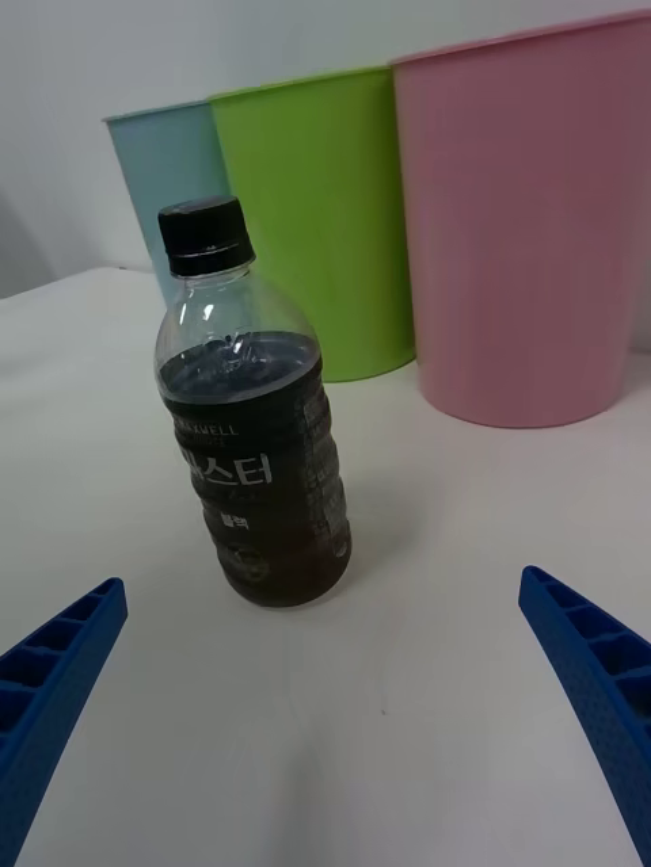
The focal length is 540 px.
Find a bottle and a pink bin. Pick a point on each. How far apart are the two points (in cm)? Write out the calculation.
Bottle: pixel (243, 386), depth ≈ 19.7 cm
Pink bin: pixel (528, 197), depth ≈ 28.4 cm
Offset in the image plane ≈ 17.9 cm
Depth offset = 28.4 − 19.7 = 8.7 cm
Total distance = √(offset in the image plane² + depth offset²) = √(17.9² + 8.7²) = 19.9 cm
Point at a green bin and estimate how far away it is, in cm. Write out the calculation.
Location: (319, 191)
Edges: (299, 79), (353, 378)
Size in pixels = √((353 − 299)² + (378 − 79)²) = 304 px
True size ≈ 21.9 cm
Depth = focal length × true size / size in pixels = 540 × 21.9 / 304 = 38.9 cm
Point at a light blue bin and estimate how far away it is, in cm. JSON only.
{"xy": [159, 157], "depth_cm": 46.7}
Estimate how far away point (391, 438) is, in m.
0.38
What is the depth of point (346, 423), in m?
0.41
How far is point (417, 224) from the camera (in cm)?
34.2
